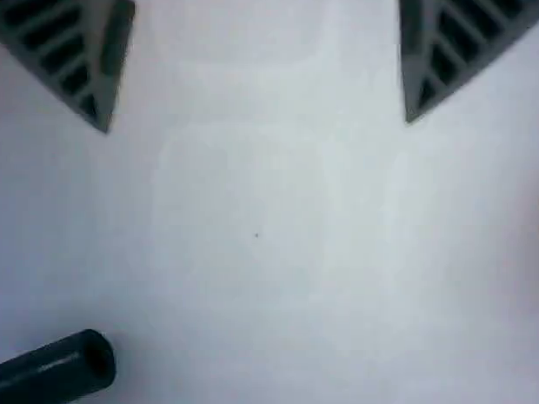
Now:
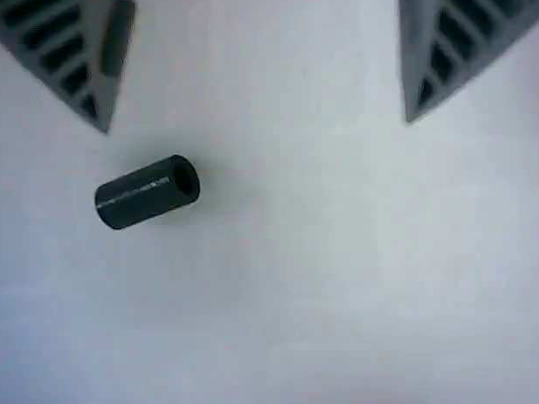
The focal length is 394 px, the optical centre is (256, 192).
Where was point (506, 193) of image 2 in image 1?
out of view
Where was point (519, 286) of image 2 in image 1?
out of view
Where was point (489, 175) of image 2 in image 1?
out of view
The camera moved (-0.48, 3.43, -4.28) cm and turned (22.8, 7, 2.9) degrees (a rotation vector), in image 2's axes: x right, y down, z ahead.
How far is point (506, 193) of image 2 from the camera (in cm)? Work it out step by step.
In image 1: out of view, so can't triangulate
Estimated depth: about 30.4 cm
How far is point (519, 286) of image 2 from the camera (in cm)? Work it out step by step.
In image 1: out of view, so can't triangulate
Estimated depth: about 30.0 cm
